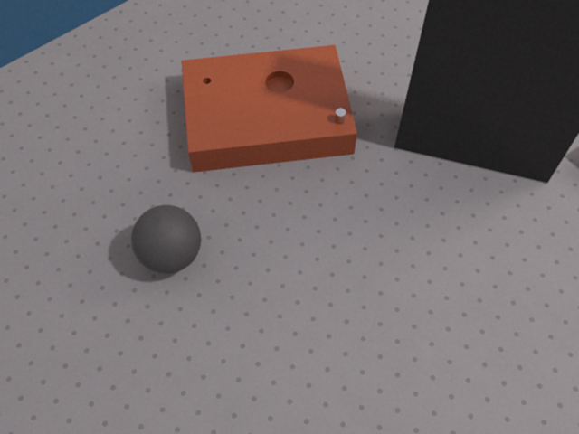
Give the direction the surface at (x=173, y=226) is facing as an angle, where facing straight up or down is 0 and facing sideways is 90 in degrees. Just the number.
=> 22
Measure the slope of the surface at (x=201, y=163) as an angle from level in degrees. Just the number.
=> 90
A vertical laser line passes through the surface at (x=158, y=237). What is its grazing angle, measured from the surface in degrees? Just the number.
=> 65
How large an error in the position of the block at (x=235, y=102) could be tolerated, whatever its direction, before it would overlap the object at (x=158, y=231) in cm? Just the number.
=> 4
